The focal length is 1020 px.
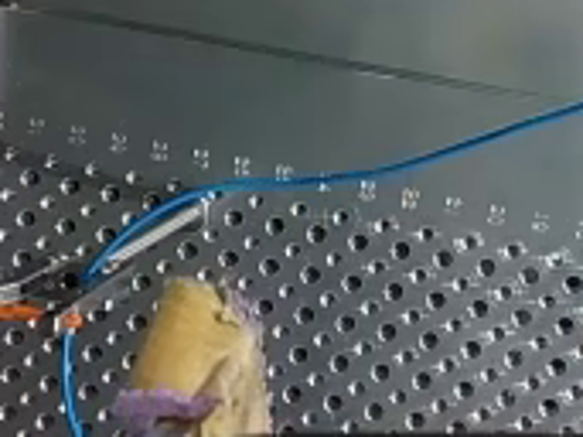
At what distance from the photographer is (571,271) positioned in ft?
1.478

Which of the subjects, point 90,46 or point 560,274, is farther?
point 90,46

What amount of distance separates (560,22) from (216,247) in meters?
0.189

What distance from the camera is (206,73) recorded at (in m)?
0.473

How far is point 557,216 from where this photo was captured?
17.59 inches

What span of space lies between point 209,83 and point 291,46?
42 mm

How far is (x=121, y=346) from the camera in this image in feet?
1.683

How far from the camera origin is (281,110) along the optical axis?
0.468 m

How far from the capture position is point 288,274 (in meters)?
0.484

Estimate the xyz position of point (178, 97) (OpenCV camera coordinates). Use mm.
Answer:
(-51, -56, 479)

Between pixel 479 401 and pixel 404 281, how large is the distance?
0.217 ft

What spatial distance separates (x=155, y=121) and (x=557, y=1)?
0.627 feet

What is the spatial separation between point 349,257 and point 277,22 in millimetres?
112

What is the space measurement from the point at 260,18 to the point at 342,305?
13.7 cm

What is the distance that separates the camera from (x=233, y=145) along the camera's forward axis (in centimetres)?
47.8

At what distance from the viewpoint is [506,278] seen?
1.505 feet

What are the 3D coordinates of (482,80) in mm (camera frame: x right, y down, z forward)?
(83, -61, 442)

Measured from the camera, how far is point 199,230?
19.31 inches

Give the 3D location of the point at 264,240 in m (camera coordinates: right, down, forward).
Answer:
(-0.012, 0.010, 0.484)

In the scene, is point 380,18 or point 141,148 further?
point 141,148
